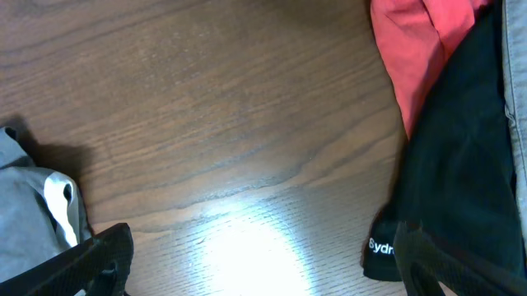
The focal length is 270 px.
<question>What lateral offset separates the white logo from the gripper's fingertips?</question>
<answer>Right 120 mm</answer>
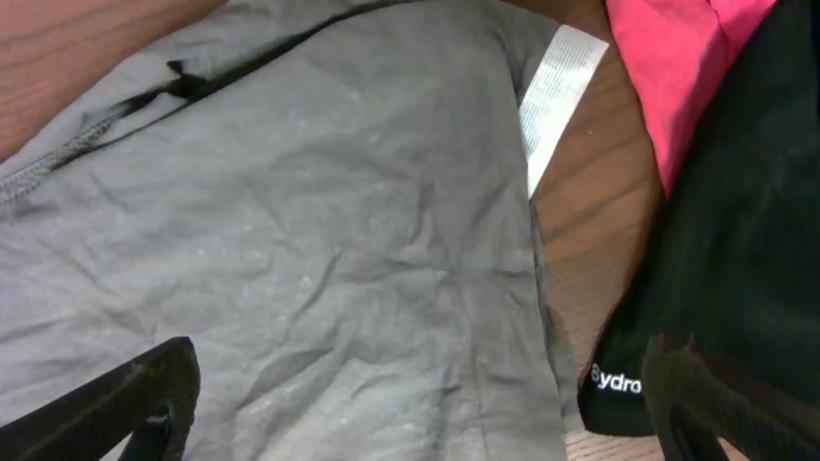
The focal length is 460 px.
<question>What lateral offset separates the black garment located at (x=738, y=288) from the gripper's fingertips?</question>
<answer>Right 171 mm</answer>
